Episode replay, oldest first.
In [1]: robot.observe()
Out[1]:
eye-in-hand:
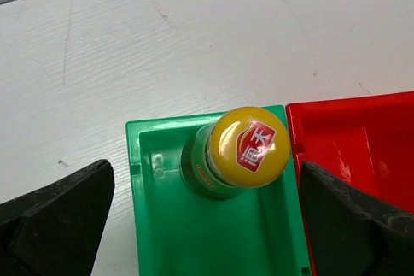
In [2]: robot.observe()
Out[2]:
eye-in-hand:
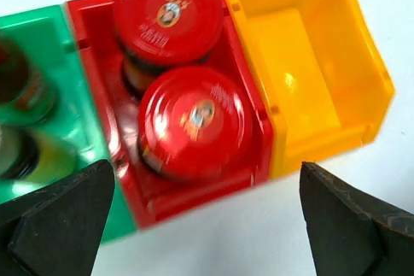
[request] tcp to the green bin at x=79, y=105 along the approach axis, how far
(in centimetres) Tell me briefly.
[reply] 8.1 centimetres ahead.
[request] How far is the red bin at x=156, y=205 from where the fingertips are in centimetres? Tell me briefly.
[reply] Around 13.0 centimetres, I'd say.
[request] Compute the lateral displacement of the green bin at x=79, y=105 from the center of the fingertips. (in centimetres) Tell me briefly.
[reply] About 9.2 centimetres left, I think.
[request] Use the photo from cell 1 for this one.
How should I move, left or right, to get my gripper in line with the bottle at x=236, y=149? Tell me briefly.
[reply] Hmm, right.
